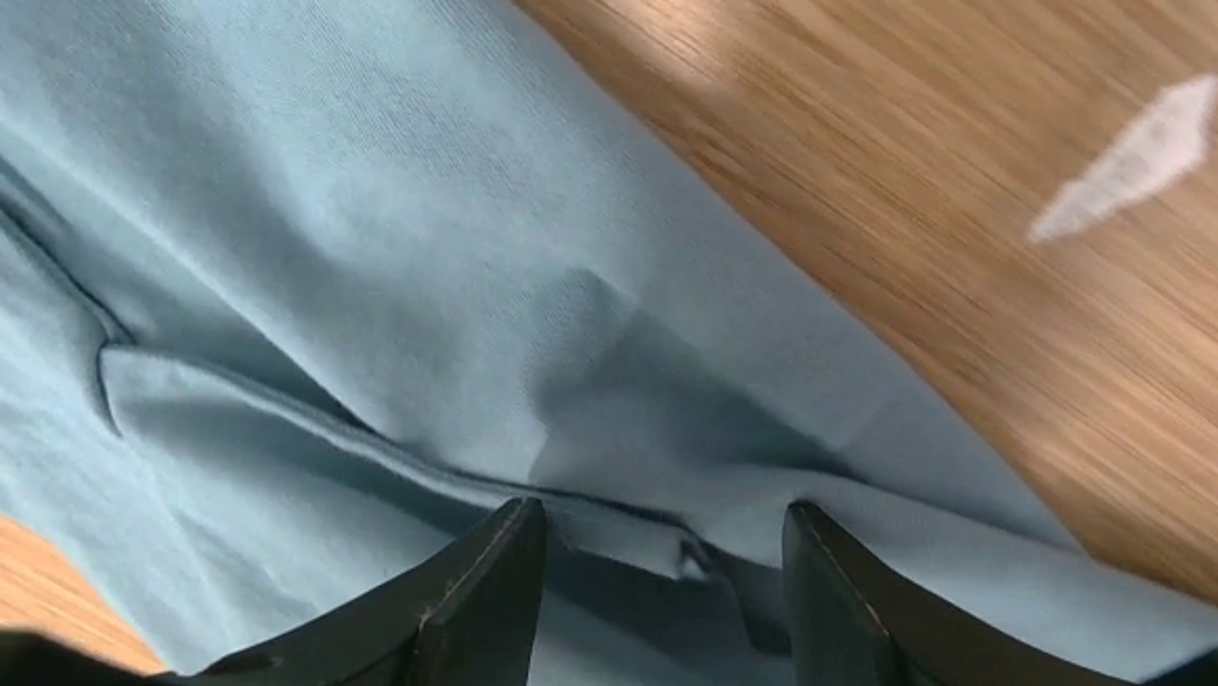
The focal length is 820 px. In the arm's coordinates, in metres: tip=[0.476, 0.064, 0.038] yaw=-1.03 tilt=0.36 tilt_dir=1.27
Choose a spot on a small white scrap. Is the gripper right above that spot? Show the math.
Small white scrap: at (1158, 149)
Spot straight below the gripper: (663, 503)
Offset right in the image ≈ 0.067 m
Offset up in the image ≈ 0.067 m
Image right, in the arm's axes = (cos(yaw), sin(yaw)) = (cos(-1.03), sin(-1.03)) = (0.515, -0.857)
Image up, in the arm's axes = (-sin(yaw), cos(yaw)) = (0.857, 0.515)
Move = offset right · image right + offset up · image up = 0.067 · (0.515, -0.857) + 0.067 · (0.857, 0.515) = (0.092, -0.023) m
New position = tip + move = (0.476, 0.064) + (0.092, -0.023) = (0.568, 0.041) m
Distance to move = √(0.092² + (-0.023)²) = 0.095 m
Lined up (within 0.02 m)? 0.095 ≥ 0.02, so no
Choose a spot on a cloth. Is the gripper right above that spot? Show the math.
Cloth: at (357, 280)
Spot straight below the gripper: (663, 503)
Offset right in the image ≈ -0.057 m
Offset up in the image ≈ 0.037 m
Image right, in the arm's axes = (cos(yaw), sin(yaw)) = (cos(-1.03), sin(-1.03)) = (0.515, -0.857)
Image up, in the arm's axes = (-sin(yaw), cos(yaw)) = (0.857, 0.515)
Move = offset right · image right + offset up · image up = -0.057 · (0.515, -0.857) + 0.037 · (0.857, 0.515) = (0.002, 0.068) m
New position = tip + move = (0.476, 0.064) + (0.002, 0.068) = (0.478, 0.132) m
Distance to move = √(0.002² + 0.068²) = 0.068 m
Lined up (within 0.02 m)? 0.068 ≥ 0.02, so no
